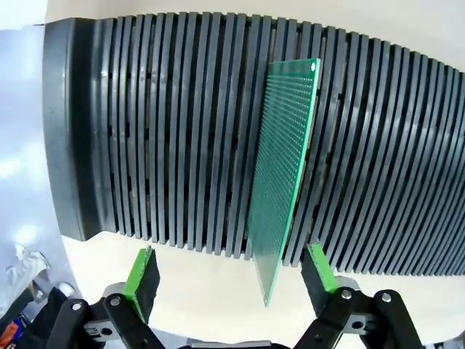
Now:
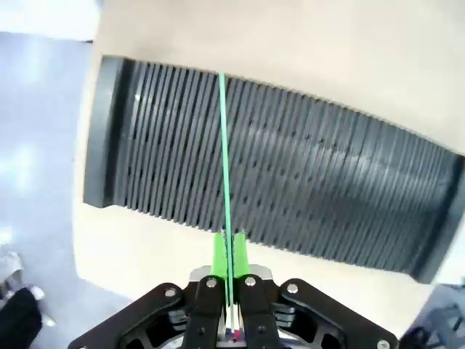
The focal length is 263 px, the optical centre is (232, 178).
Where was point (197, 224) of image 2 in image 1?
[222, 249]
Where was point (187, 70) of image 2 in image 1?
[175, 16]
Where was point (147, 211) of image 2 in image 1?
[149, 236]
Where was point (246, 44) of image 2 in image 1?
out of view
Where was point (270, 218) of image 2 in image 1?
[330, 232]
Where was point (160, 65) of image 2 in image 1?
[133, 18]
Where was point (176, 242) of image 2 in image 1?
[195, 268]
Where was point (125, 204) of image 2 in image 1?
[117, 229]
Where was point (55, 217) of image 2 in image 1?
hidden
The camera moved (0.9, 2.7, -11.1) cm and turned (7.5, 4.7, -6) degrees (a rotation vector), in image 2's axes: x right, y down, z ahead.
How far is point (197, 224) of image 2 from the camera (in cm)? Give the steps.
Same point in image 1: (222, 249)
Lens distortion: small
With the camera's turn undone = (222, 249) rotated by (-7.5, -4.7, 6) degrees = (190, 285)
Disparity in y = 285 - 224 = 61 px
Pixels from centre = 285 - 178 = 107 px
Depth = (focal length * move down - pixels from centre * move ahead) / disparity = (263 * 2.7 - 107 * (-11.1)) / 61 = (710.1 - (-1187.7)) / 61 = 1897.8 / 61 = 31.1 cm
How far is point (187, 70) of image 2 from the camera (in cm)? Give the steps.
Same point in image 1: (175, 16)
Lens distortion: too large to triangulate
Depth: about 26.6 cm
